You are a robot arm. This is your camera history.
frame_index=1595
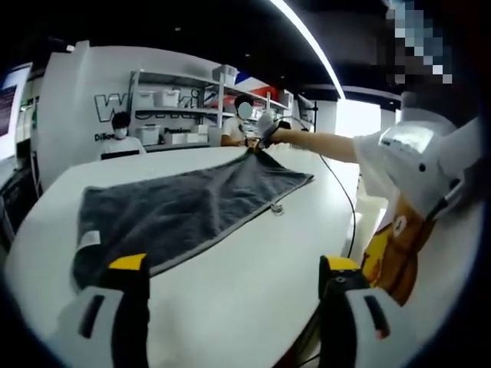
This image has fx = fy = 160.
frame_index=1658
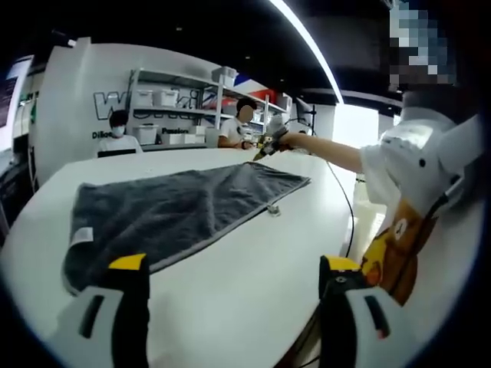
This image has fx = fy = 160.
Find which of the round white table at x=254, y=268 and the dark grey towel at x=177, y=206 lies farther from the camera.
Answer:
Between the round white table at x=254, y=268 and the dark grey towel at x=177, y=206, the object deeper in the scene is the dark grey towel.
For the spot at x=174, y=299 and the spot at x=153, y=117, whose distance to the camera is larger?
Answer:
In this photo, of the spot at x=174, y=299 and the spot at x=153, y=117, the more distant one is the spot at x=153, y=117.
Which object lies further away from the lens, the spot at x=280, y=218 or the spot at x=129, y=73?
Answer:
Comparing the spot at x=129, y=73 and the spot at x=280, y=218, the more distant object is the spot at x=129, y=73.
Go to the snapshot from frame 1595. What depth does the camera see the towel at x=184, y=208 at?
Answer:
The towel at x=184, y=208 has a depth from the camera of 0.267 meters.
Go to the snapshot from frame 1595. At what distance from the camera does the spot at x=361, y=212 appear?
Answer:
The spot at x=361, y=212 appears at a camera distance of 0.308 meters.
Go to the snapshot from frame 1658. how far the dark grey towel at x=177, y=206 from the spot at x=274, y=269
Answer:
The real-world distance between the dark grey towel at x=177, y=206 and the spot at x=274, y=269 is approximately 0.189 meters.
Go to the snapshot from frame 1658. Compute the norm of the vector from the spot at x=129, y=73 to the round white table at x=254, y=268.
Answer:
In the real scene, the spot at x=129, y=73 and the round white table at x=254, y=268 are separated by 2.921 meters, point to point.
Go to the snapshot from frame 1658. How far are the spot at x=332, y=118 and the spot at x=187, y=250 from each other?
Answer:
Going straight from the spot at x=332, y=118 to the spot at x=187, y=250 covers 6.176 meters.
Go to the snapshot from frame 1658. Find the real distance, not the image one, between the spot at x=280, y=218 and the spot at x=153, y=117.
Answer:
The distance from the spot at x=280, y=218 to the spot at x=153, y=117 is 2.659 meters.
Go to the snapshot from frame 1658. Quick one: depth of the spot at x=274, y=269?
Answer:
The photo places the spot at x=274, y=269 at a depth of 0.163 meters.
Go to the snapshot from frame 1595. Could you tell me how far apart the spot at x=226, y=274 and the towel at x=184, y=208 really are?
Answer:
The distance separating the spot at x=226, y=274 and the towel at x=184, y=208 is roughly 0.151 meters.
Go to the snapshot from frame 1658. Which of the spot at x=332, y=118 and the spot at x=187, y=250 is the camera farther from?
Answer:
Between the spot at x=332, y=118 and the spot at x=187, y=250, the greater distance from the camera belongs to the spot at x=332, y=118.
